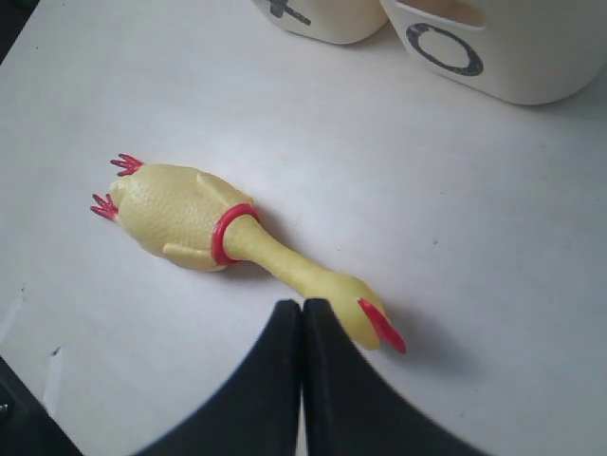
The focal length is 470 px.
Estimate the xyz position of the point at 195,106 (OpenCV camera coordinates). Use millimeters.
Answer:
(-117, -111, 515)

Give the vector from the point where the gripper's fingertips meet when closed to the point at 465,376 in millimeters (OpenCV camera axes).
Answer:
(106, 77, 184)

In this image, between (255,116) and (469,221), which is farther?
(255,116)

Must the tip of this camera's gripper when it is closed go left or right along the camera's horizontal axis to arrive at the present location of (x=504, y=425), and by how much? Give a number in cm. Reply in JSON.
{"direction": "right", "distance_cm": 12.3}

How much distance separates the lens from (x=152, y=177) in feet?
1.276

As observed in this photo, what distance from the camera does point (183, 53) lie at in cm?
55.9

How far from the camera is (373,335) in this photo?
0.298 metres

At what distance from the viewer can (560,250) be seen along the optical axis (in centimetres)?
30.5

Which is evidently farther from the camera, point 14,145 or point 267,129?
point 14,145

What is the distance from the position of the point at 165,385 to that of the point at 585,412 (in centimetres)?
31.5

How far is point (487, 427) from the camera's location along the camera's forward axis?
0.289 meters

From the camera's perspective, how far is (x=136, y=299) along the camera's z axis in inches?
18.03

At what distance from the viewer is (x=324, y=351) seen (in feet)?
0.292

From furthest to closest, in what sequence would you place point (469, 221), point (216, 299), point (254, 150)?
point (254, 150) → point (216, 299) → point (469, 221)

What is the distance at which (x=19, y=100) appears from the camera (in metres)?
0.708

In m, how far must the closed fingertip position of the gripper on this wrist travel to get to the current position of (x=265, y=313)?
0.273

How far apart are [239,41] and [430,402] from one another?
406 millimetres

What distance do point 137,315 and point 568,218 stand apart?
1.227ft

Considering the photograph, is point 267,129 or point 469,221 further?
point 267,129

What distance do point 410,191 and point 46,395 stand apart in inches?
15.98

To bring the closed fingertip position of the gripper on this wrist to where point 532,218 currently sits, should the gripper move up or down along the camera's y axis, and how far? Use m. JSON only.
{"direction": "up", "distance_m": 0.025}

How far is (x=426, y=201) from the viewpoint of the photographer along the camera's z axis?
0.356 metres

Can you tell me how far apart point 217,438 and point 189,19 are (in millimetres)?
592

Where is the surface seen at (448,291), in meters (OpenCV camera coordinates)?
(0.102, 0.058, 0.327)

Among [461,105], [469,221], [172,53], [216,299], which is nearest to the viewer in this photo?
[469,221]

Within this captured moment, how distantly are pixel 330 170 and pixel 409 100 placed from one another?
88 millimetres

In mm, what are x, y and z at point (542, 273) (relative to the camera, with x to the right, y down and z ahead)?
(156, 42, 305)
